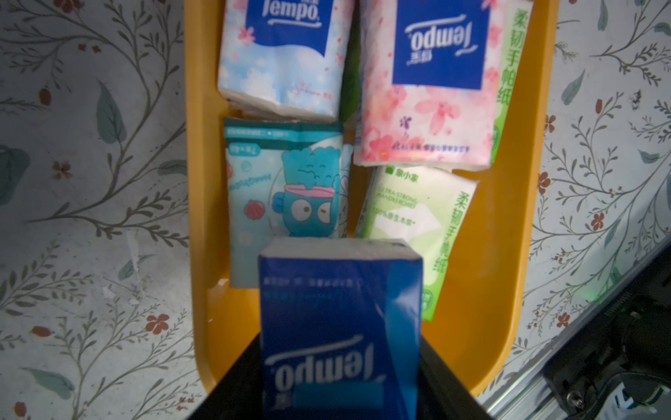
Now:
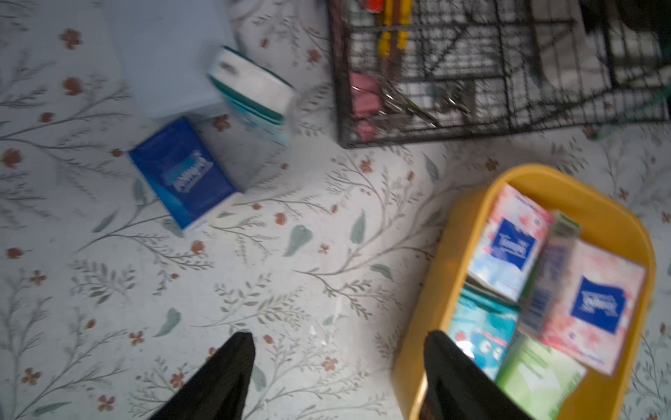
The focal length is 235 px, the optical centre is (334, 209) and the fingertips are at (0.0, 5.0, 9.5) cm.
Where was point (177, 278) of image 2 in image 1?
out of view
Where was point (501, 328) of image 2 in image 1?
[317, 169]
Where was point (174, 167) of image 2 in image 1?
out of view
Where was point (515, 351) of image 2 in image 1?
[369, 198]
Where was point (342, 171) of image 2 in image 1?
[25, 23]
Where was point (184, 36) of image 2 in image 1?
out of view
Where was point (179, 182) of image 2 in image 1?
out of view
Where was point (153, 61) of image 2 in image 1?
out of view
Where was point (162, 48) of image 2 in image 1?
out of view
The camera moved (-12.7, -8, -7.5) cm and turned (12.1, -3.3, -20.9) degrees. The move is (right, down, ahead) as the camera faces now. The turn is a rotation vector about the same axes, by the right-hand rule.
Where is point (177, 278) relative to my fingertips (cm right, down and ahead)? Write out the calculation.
Match in image 1: out of view, so can't triangulate
Estimated depth ≈ 21.0 cm
Right of the camera ≈ -14.1 cm
Down from the camera ≈ 5.8 cm
From the fingertips = (right, down, depth) - fingertips = (-14.1, 5.8, 21.0) - (0.0, 5.0, 9.5) = (-14.1, 0.8, 11.5) cm
Between the fingers? no
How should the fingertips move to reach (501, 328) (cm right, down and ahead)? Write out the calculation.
Match in image 1: (317, 169)
Lens distortion: small
Without the rotation = (317, 169) rotated by (-12.1, 3.3, 20.9) degrees = (337, 217)
Shift in x = 337 - 501 = -164 px
Pixels from centre = 337 - 334 = 3 px
Depth = (focal length · move right - pixels from centre · move ahead) / shift = (235 · (-12.7) - 3 · (-7.5)) / (-164) = (-2984.5 - (-22.5)) / (-164) = -2962 / (-164) = 18.1 cm
Right of the camera ≈ 13.0 cm
Down from the camera ≈ 8.5 cm
From the fingertips = (right, down, depth) - fingertips = (13.0, 8.5, 18.1) - (0.0, 5.0, 9.5) = (13.0, 3.5, 8.6) cm
Between the fingers? no
